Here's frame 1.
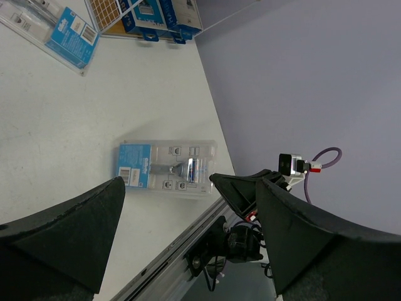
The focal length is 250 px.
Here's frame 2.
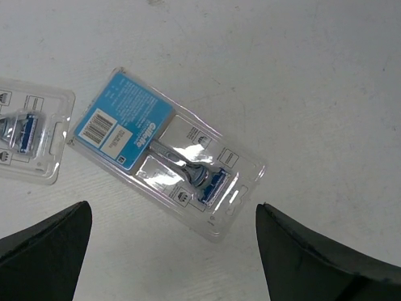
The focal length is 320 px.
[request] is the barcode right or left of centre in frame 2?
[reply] Left.
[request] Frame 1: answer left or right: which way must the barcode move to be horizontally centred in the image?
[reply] Right.
